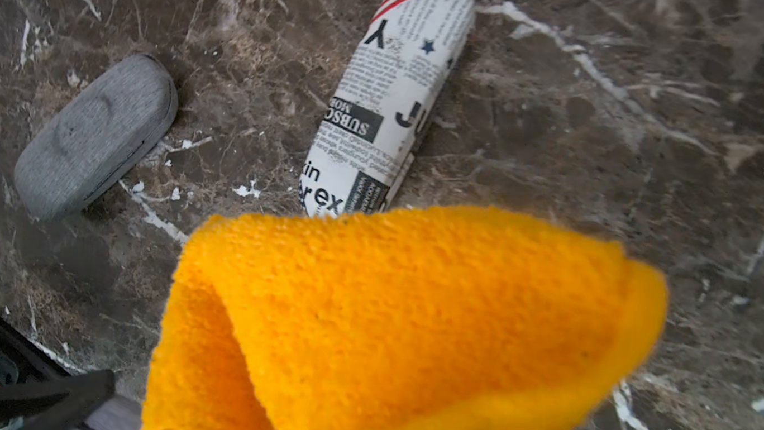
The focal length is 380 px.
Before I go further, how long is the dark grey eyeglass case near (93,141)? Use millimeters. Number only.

161

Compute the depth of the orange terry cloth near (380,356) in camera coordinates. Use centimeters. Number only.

7.0

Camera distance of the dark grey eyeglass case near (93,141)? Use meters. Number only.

0.291

